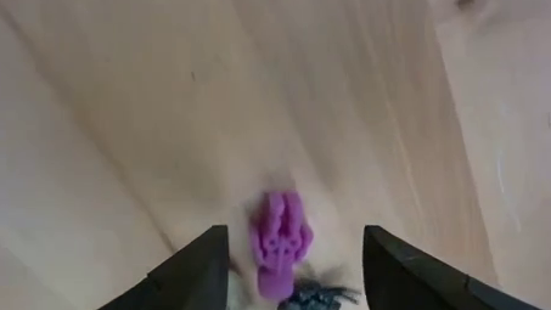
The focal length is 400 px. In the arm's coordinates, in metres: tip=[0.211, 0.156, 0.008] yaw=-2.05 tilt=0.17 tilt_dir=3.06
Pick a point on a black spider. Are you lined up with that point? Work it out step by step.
Black spider: at (311, 305)
Going straight down, the gripper lands at: (300, 228)
Gap right in the picture ≈ 0.006 m
Gap up in the picture ≈ -0.034 m
Picture right, in the arm's axes = (cos(yaw), sin(yaw)) = (cos(-2.05), sin(-2.05)) = (-0.461, -0.887)
Picture up, in the arm's axes = (-sin(yaw), cos(yaw)) = (0.887, -0.461)
Move = gap right * picture right + gap up * picture up = 0.006 * (-0.461, -0.887) + (-0.034) * (0.887, -0.461) = (-0.033, 0.010) m
Goal = tip + move = (0.211, 0.156) + (-0.033, 0.010) = (0.178, 0.166) m
Distance to move = sqrt((-0.033)^2 + 0.010^2) = 0.034 m
Lined up (within 0.02 m)? 0.034 >= 0.02, so no
